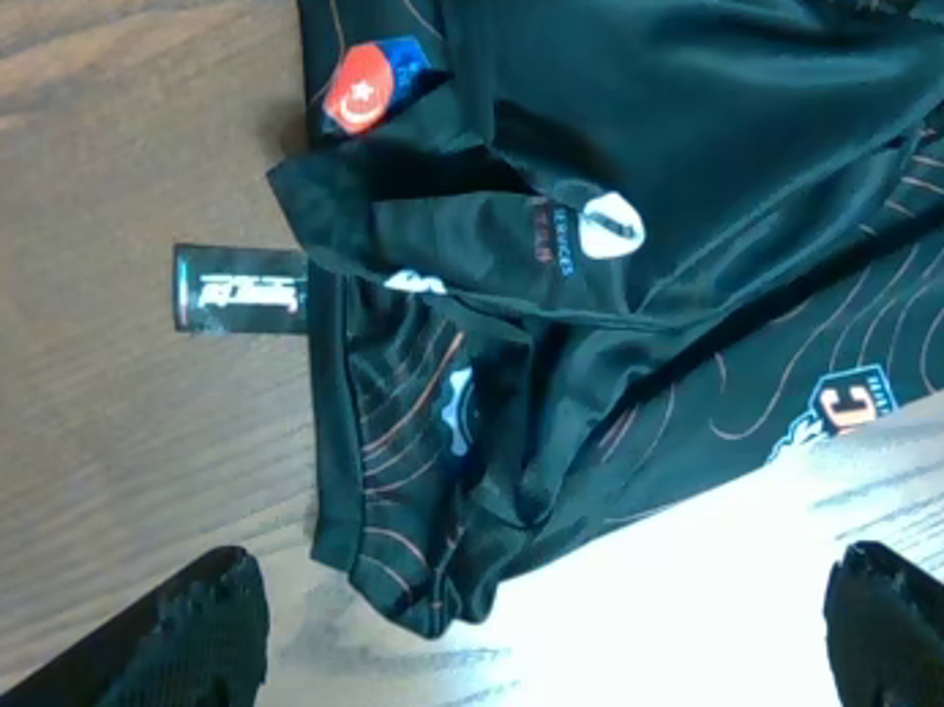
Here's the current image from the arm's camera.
The small dark tag at (238, 290) is roughly 0.030 m across.
Width-wise, the red-blue logo at (375, 88) comes in at 0.026 m.
Taking its longest dimension, the red-blue logo at (375, 88) measures about 0.039 m.
Tip to tip, the small dark tag at (238, 290) measures about 0.046 m.
The small dark tag at (238, 290) and the white oval logo at (604, 225) are 0.135 m apart.
